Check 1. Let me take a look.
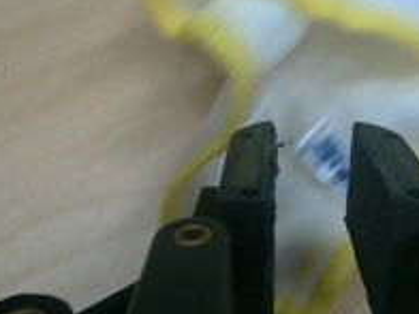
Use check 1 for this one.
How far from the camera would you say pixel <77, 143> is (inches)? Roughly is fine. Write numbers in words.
six inches
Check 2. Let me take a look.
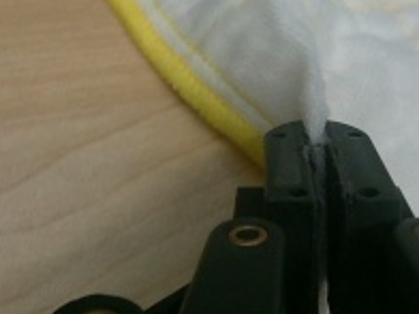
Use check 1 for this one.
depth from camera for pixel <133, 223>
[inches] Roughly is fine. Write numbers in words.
six inches
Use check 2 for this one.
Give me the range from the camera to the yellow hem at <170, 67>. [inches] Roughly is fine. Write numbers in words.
five inches
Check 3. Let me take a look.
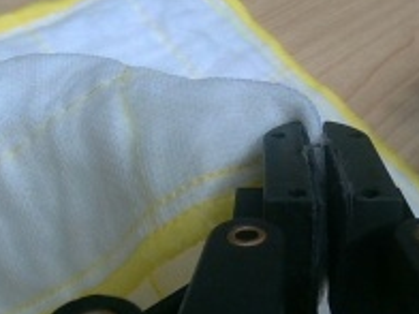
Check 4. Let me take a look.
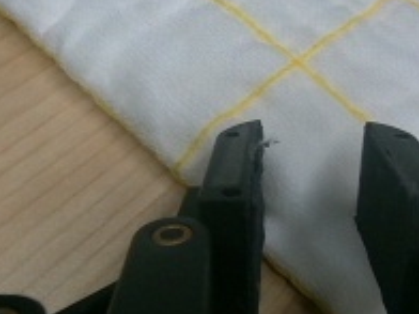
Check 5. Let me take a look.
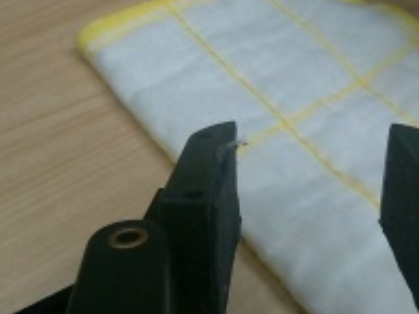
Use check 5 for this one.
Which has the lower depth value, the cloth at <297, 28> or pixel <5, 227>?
pixel <5, 227>
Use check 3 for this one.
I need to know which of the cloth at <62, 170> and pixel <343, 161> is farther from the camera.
the cloth at <62, 170>
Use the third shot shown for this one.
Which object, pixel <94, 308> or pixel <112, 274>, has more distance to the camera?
pixel <112, 274>
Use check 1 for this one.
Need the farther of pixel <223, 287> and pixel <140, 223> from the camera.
pixel <140, 223>
